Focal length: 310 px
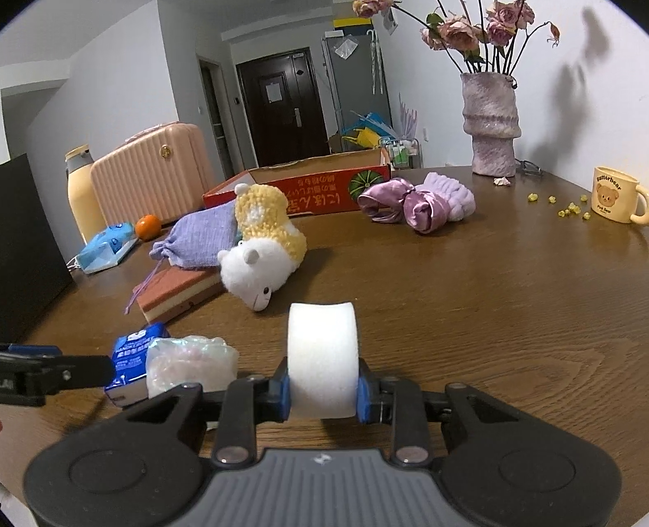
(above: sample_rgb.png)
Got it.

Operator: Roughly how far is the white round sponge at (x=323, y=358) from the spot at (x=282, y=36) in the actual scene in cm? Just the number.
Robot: 520.4
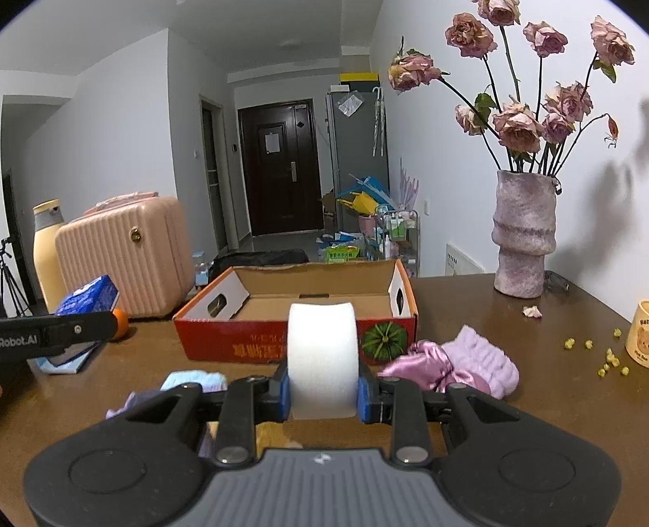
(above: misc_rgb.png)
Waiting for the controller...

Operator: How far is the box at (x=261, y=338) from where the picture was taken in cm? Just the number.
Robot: 37.8
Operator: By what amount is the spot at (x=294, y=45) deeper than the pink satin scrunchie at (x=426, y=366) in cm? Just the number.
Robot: 296.3
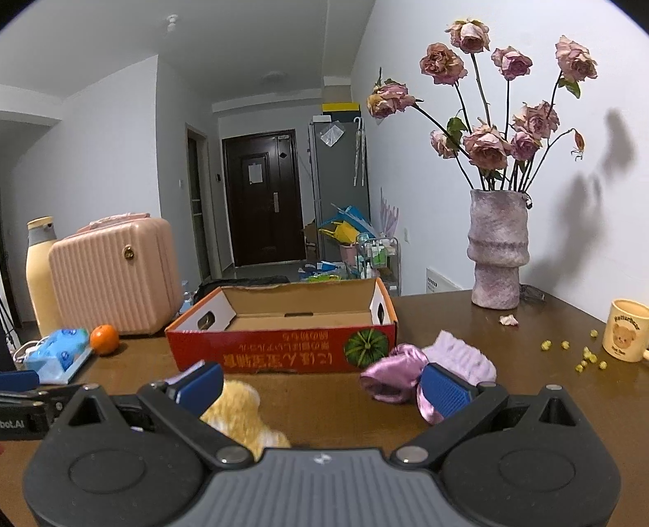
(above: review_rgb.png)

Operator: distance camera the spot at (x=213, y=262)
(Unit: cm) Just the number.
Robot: 406.3
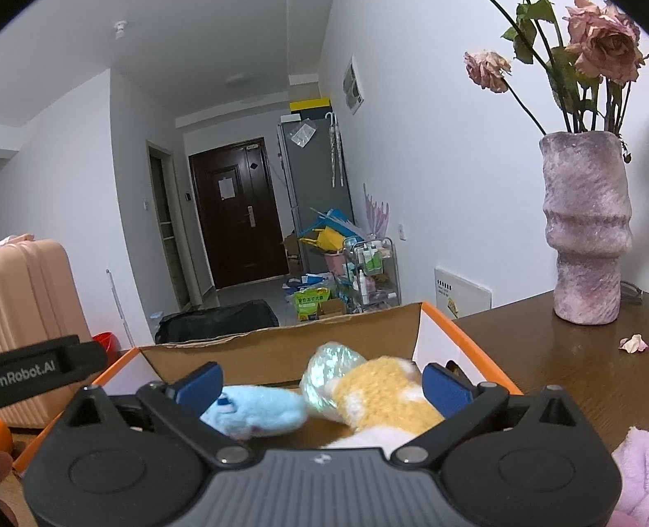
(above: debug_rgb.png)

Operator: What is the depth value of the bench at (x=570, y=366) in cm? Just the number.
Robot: 22.3
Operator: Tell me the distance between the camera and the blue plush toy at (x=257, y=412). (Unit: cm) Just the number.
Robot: 19.5
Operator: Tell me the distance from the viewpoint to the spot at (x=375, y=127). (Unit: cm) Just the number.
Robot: 171.6
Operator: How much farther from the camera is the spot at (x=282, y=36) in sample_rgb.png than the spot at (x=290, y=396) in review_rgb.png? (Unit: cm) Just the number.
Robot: 344.3
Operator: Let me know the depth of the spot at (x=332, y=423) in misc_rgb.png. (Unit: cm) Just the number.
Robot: 28.5
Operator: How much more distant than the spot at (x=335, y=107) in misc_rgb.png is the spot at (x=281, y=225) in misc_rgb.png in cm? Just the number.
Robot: 215.6
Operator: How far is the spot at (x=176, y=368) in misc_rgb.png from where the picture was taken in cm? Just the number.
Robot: 39.4
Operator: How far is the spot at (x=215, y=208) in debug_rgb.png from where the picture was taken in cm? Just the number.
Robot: 436.1
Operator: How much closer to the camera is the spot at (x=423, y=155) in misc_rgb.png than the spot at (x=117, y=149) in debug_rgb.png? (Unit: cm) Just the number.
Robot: 33.5
